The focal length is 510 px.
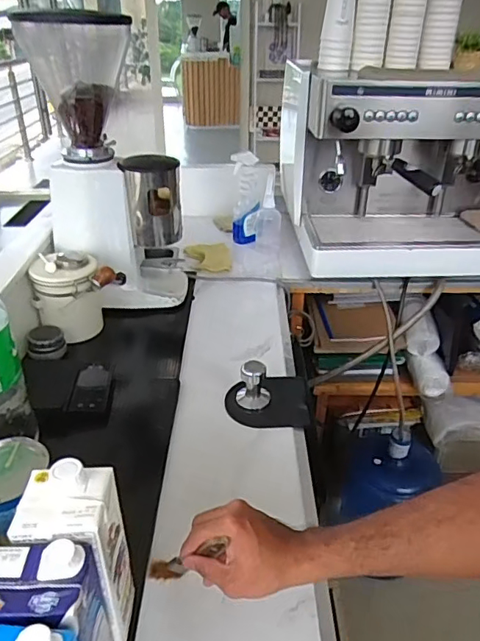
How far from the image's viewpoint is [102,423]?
0.837 meters

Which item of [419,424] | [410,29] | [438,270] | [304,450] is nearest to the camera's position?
[304,450]

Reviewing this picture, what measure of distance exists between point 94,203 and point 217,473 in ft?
1.847

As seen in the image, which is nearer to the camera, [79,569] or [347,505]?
[79,569]

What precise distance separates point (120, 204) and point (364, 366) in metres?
0.788

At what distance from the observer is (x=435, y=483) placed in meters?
1.323

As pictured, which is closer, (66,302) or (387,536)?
(387,536)

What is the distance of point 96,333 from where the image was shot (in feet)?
3.404

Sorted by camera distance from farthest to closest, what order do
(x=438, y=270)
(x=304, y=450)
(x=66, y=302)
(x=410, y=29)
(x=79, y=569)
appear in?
(x=410, y=29) > (x=438, y=270) > (x=66, y=302) > (x=304, y=450) > (x=79, y=569)

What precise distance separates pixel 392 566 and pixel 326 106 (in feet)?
2.845

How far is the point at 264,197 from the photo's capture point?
1305mm

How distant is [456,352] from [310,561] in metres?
1.164

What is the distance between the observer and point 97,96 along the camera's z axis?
3.107ft

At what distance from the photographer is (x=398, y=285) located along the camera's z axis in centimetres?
122.0

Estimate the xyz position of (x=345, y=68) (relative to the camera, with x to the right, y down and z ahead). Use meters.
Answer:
(0.268, -0.635, 1.286)

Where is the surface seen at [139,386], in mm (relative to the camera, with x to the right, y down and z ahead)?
(-218, 144, 1122)

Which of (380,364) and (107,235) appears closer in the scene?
(107,235)

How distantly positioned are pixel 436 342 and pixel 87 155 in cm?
100.6

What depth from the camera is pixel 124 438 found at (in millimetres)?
1382

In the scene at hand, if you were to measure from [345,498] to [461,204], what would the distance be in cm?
79.8

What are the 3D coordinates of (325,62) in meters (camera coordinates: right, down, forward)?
(0.212, -0.641, 1.268)

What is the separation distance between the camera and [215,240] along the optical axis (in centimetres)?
146.3

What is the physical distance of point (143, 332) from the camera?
1.144 metres
